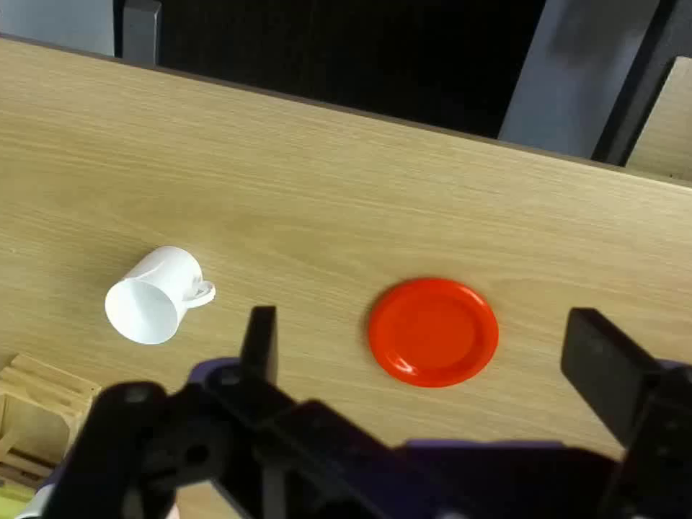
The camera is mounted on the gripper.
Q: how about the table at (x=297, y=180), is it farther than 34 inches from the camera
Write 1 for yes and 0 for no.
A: 0
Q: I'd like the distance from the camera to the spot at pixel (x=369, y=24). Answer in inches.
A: It's roughly 38.7 inches from the lens.
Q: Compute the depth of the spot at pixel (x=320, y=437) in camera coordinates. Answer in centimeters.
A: I'd estimate 8.8 centimeters.
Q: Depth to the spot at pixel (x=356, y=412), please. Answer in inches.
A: 24.8 inches, roughly.
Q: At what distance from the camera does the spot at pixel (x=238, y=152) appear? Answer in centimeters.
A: Estimated at 49.8 centimeters.
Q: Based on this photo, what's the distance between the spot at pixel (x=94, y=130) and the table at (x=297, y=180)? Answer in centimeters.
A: approx 20.1 centimeters
